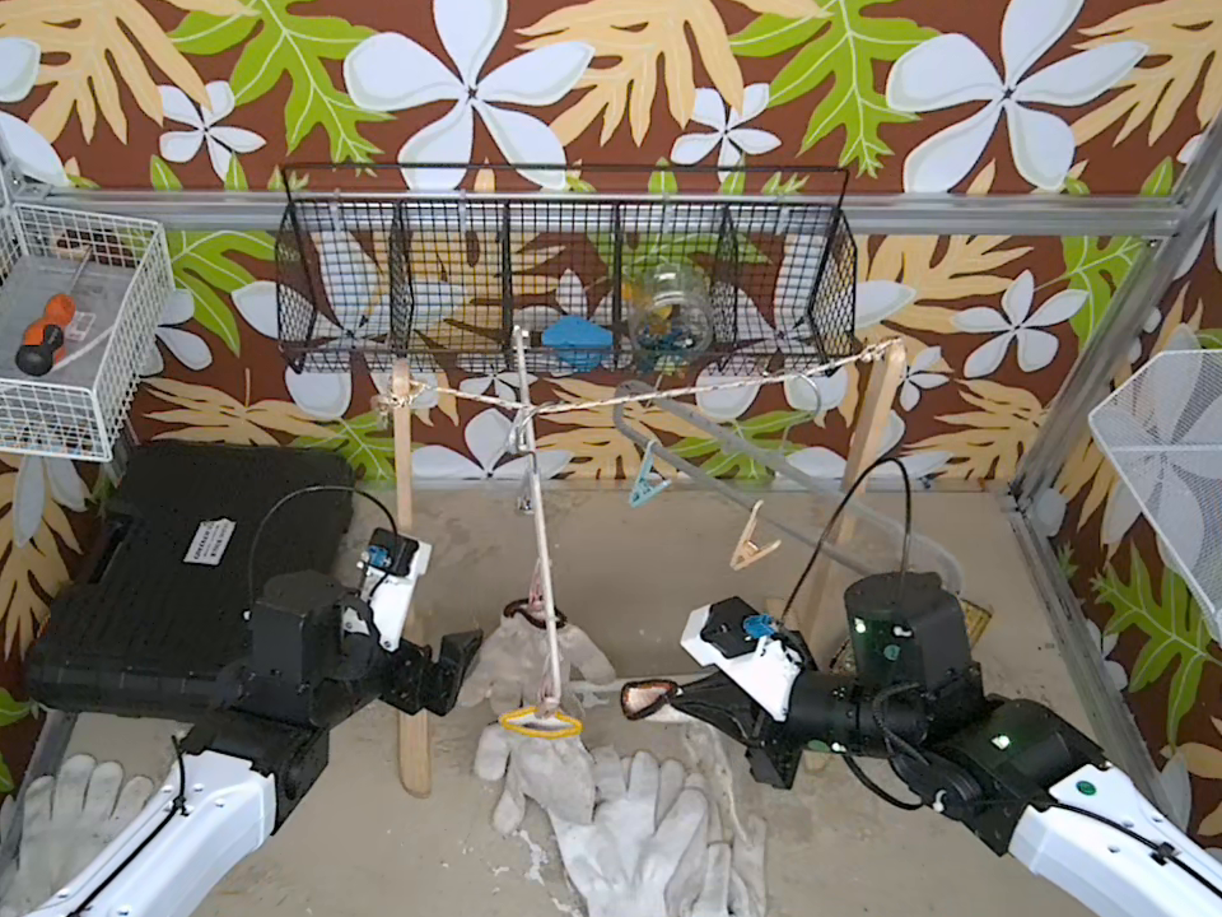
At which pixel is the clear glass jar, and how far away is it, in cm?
(675, 324), 100.2 cm
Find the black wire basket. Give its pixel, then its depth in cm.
(470, 266), 100.9 cm
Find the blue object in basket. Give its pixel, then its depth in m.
(573, 340), 0.959 m
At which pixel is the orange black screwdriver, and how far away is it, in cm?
(45, 341), 81.1 cm
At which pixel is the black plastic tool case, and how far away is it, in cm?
(161, 597), 103.4 cm
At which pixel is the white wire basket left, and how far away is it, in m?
(35, 325), 0.816 m
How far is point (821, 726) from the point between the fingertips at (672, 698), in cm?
13.1
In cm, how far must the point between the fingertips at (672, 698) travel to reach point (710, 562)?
14.7
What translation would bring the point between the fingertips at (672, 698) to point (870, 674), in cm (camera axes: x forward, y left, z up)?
-13.4, -10.8, 3.3
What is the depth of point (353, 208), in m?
0.927
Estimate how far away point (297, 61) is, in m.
0.852
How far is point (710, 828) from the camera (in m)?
0.913
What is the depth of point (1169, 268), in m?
0.999
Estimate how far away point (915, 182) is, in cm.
95.1
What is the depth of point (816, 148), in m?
0.915
